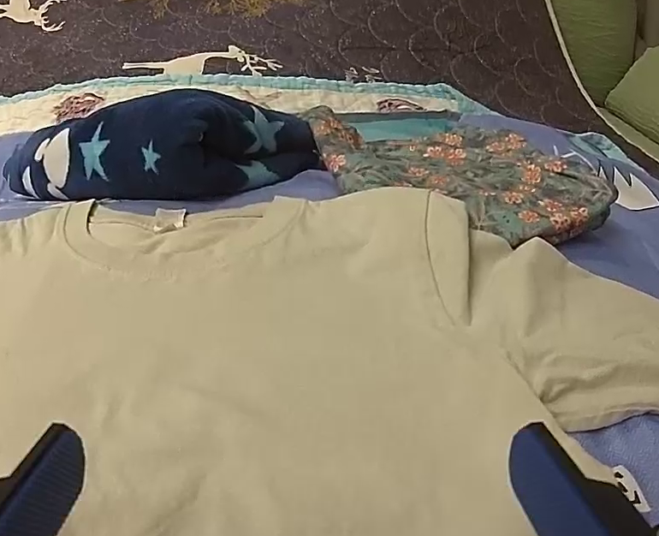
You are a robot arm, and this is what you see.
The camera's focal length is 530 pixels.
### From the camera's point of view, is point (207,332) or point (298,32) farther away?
Point (298,32).

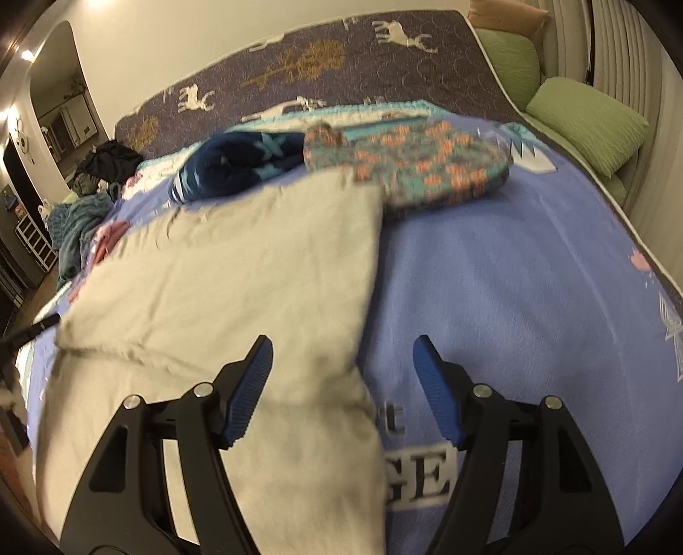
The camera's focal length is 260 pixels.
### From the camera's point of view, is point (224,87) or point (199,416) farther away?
Point (224,87).

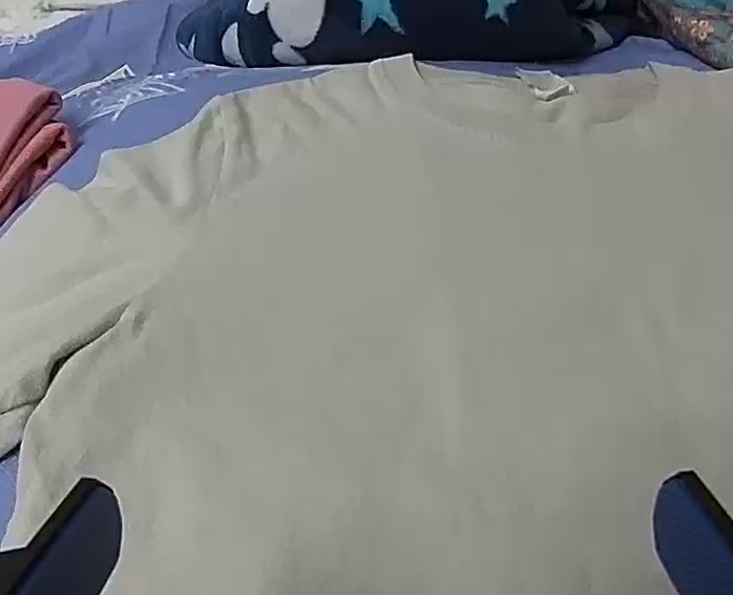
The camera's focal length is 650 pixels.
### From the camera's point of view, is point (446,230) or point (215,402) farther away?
Point (446,230).

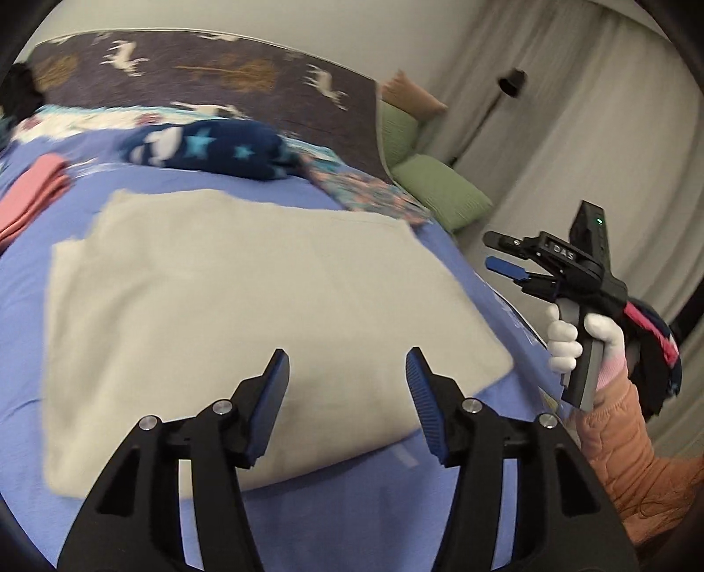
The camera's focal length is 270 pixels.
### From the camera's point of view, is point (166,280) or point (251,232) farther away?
Point (251,232).

